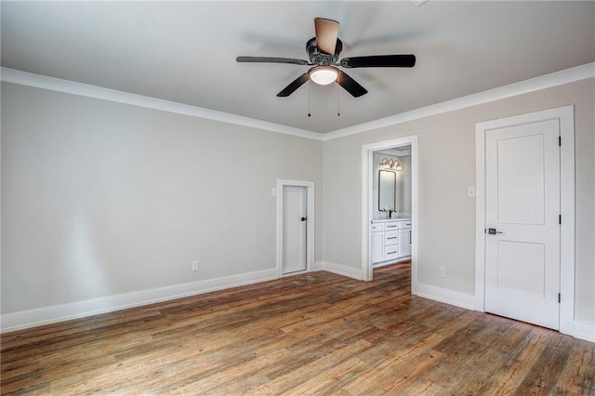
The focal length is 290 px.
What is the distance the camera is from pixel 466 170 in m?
3.65

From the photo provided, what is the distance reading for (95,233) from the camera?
11.0ft

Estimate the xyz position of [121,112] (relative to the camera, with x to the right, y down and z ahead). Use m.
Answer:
(-2.16, -1.05, 3.57)

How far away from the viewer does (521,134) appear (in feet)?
10.6

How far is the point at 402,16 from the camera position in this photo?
206 cm

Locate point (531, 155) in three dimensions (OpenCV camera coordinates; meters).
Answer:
(2.53, -0.46, 3.15)

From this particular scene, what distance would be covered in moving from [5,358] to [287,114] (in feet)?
13.0

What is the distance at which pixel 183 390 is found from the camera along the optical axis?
6.58 feet

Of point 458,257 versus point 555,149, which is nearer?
point 555,149

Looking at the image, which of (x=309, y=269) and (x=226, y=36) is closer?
(x=226, y=36)

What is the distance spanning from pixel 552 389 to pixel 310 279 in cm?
326

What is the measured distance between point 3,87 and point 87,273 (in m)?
2.10

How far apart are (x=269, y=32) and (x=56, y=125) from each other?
104 inches

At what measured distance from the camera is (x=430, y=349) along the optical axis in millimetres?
2582

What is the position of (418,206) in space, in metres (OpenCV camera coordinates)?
(1.71, 0.12, 4.11)

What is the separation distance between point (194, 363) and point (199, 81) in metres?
2.76

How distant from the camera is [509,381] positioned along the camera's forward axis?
214cm

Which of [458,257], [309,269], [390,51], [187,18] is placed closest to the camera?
[187,18]

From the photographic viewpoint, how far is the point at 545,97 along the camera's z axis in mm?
3064

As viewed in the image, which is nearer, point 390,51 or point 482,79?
point 390,51

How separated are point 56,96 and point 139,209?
1.50 m

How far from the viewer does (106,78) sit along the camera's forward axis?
3.13 m

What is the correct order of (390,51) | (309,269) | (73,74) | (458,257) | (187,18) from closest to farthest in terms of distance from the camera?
(187,18), (390,51), (73,74), (458,257), (309,269)
